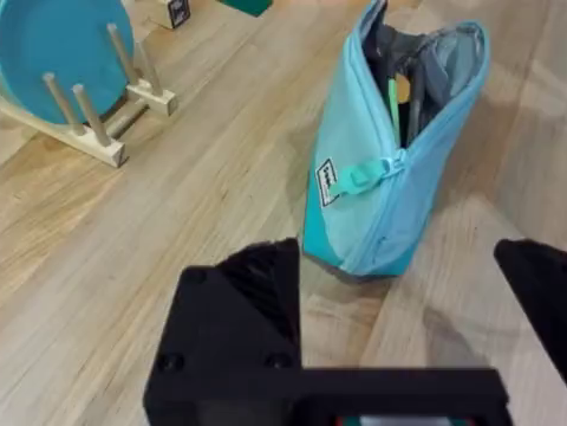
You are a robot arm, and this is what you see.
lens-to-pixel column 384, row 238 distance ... 26.3 cm
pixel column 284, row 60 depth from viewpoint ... 43.1 cm
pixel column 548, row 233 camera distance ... 33.1 cm
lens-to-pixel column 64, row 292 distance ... 30.0 cm
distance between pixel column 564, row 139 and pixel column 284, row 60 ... 27.3 cm
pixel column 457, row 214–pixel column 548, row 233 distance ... 7.2 cm
